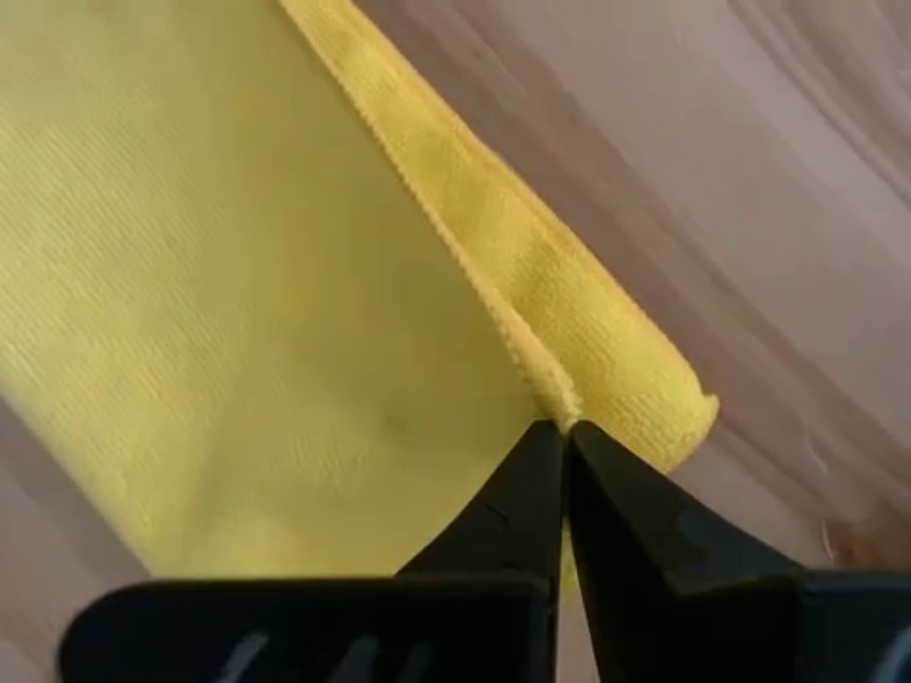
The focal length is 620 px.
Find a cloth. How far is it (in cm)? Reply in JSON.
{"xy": [274, 302], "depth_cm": 17.6}
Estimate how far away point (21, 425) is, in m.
0.186
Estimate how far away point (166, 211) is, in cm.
17.6
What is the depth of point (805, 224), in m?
0.175
